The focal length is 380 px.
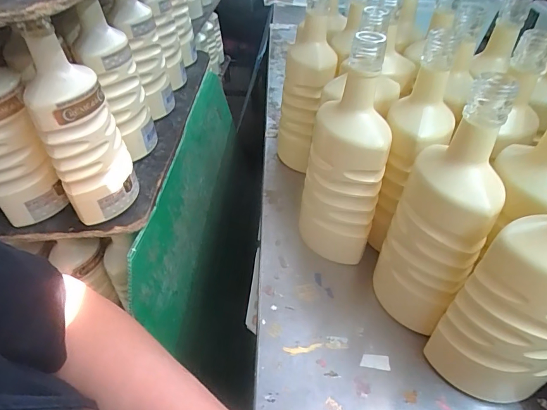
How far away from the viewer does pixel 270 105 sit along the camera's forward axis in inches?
28.63

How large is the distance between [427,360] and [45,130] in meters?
0.452

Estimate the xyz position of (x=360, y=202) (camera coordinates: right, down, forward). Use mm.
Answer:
(92, -2, 406)

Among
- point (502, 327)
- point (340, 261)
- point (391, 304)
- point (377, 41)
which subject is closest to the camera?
point (502, 327)

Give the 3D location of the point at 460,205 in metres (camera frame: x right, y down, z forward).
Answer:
(0.147, 0.001, 0.303)

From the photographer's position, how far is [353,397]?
0.355m

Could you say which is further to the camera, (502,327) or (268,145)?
(268,145)

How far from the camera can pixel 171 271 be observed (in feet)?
1.907

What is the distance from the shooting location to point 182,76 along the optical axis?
71.9cm

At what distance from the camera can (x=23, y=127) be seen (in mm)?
425

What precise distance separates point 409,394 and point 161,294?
35.0 cm

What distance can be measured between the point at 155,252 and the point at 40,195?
0.158m

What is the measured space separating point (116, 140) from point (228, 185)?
370 mm

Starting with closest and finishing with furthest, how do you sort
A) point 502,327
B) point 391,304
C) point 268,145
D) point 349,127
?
point 502,327 → point 349,127 → point 391,304 → point 268,145

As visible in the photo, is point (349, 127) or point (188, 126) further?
point (188, 126)

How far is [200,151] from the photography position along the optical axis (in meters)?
0.713

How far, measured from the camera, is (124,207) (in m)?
0.511

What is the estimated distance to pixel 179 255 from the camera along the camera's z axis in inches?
24.12

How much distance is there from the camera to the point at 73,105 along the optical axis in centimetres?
39.7

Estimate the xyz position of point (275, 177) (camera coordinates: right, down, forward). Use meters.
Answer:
(0.003, -0.042, 0.592)

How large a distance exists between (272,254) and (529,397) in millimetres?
292

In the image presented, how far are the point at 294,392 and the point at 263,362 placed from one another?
0.042 meters

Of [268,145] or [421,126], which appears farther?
[268,145]
